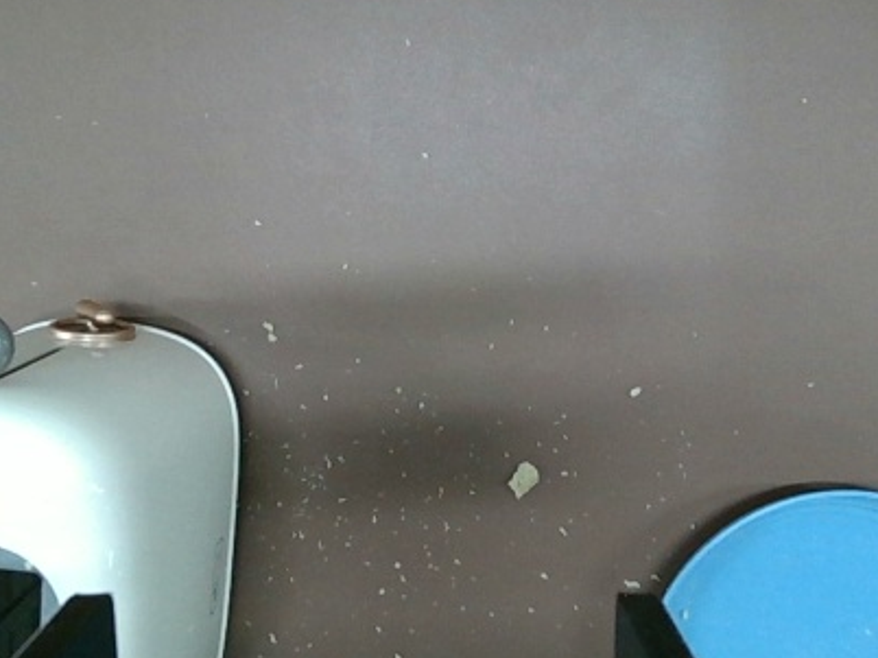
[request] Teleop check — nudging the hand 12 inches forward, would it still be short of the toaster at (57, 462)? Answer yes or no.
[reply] No.
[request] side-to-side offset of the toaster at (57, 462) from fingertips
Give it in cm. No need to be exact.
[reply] 12 centimetres left, more or less.
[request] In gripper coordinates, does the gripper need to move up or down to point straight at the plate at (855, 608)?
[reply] The gripper should go down.
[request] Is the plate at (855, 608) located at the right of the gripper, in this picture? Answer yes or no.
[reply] Yes.
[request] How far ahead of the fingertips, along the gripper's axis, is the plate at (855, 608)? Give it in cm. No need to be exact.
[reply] Approximately 28 centimetres.
